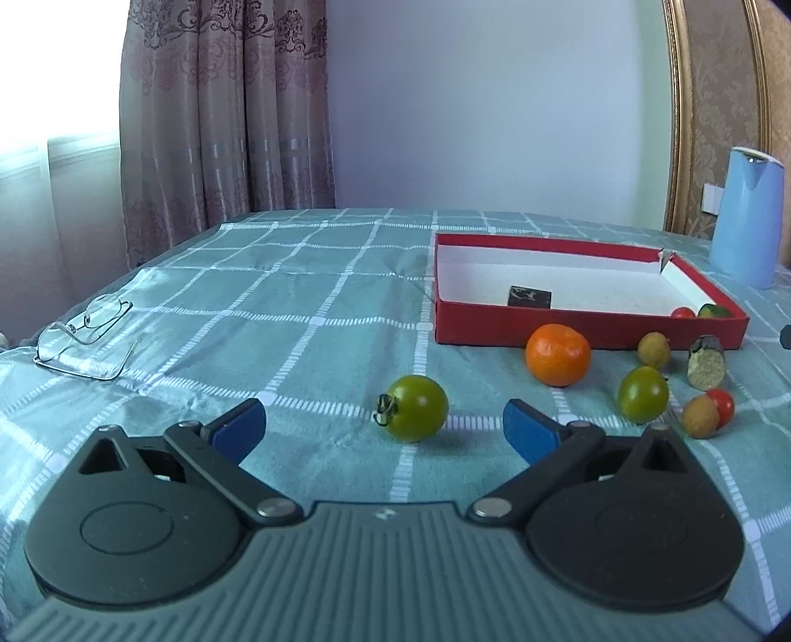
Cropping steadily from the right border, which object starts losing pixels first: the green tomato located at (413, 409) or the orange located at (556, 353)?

the orange

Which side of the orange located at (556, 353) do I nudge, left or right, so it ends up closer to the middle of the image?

right

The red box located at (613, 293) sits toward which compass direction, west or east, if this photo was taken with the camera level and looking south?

west

